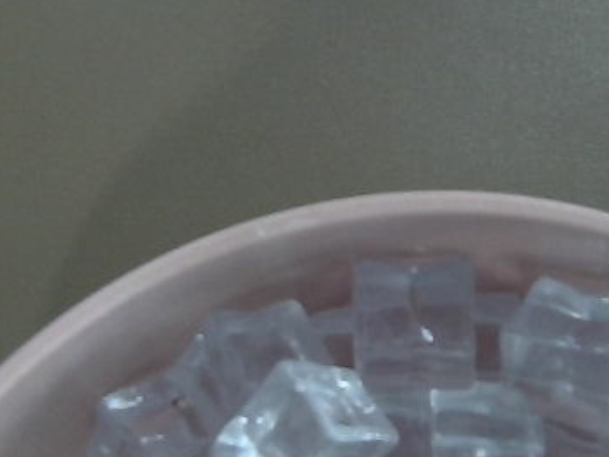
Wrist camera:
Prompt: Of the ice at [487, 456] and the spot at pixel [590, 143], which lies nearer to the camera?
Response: The ice at [487, 456], I think.

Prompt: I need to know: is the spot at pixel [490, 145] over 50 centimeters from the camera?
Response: no

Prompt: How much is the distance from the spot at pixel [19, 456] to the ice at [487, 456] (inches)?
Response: Roughly 3.5 inches.

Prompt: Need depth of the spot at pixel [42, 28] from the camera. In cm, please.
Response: Around 23.4 centimeters.

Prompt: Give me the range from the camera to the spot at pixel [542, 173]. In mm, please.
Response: About 224 millimeters from the camera.

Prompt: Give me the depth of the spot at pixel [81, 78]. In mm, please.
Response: That's 232 millimeters.

